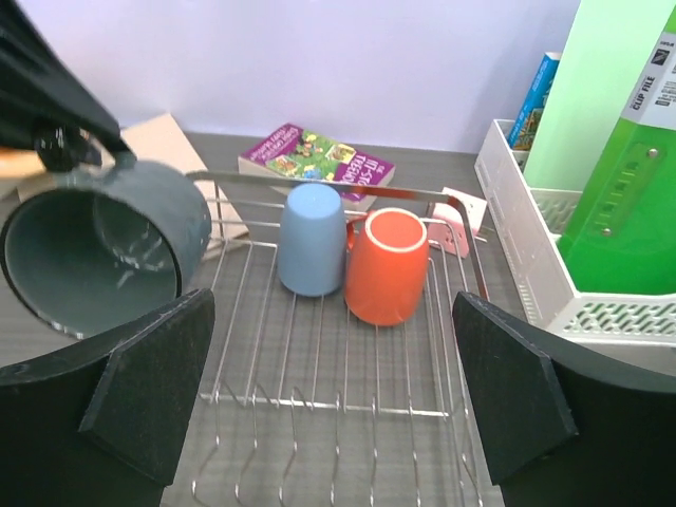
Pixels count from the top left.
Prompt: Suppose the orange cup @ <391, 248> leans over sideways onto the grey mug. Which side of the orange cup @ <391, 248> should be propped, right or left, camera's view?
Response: left

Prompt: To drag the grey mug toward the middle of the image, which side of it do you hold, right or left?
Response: right

